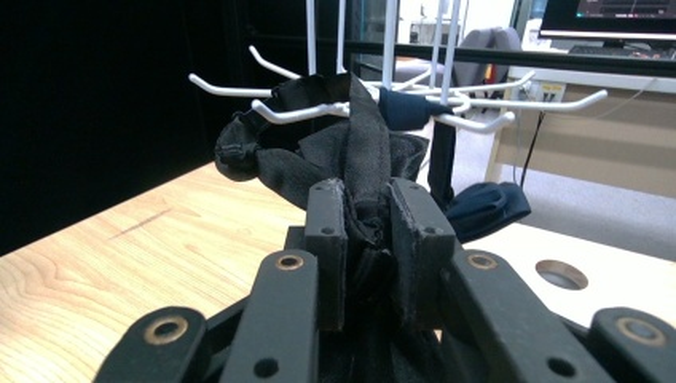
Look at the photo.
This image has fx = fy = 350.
[request] Please report the distance between the lens and the strap near <367, 160>. In metres, please.
[reply] 0.116
[request] Please report the distance between the lens and the point at <101, 168>. In metres, please.
[reply] 1.082
[request] Please report the distance between the lens and the point at <129, 141>. In metres, please.
[reply] 1.142
[request] Please report the distance between the lens and the point at <463, 308>. In metres, please.
[reply] 0.064
[request] Please report the distance between the lens and the point at <571, 249>. In metres, please.
[reply] 0.406
[request] Please report the distance between the lens and the point at <225, 47>. In metres, please.
[reply] 1.376
[request] Which is the more faraway one, the point at <541, 163> or the point at <463, 75>?
[reply] point at <463, 75>
[request] what's the real distance the point at <541, 163> to the strap near <367, 160>
In metres, please.
[reply] 1.469
